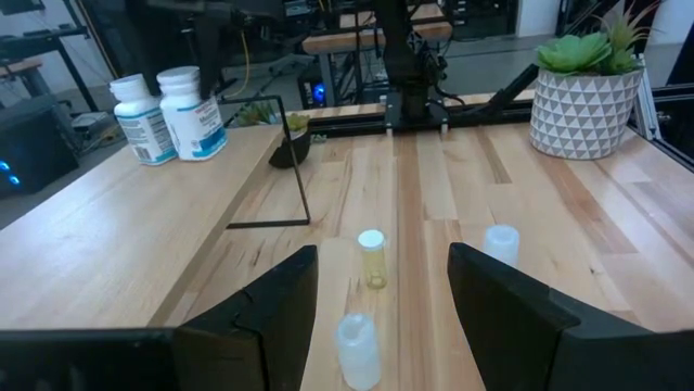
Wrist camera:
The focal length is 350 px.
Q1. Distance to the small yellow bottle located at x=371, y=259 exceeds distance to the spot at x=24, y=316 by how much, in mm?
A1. Approx. 152 mm.

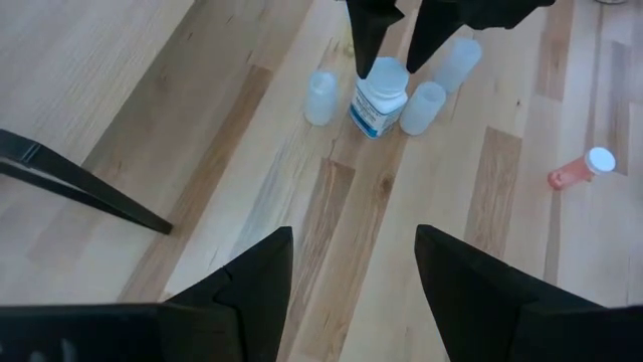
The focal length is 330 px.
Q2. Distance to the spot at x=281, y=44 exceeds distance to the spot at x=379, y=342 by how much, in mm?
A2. Approx. 106 mm.

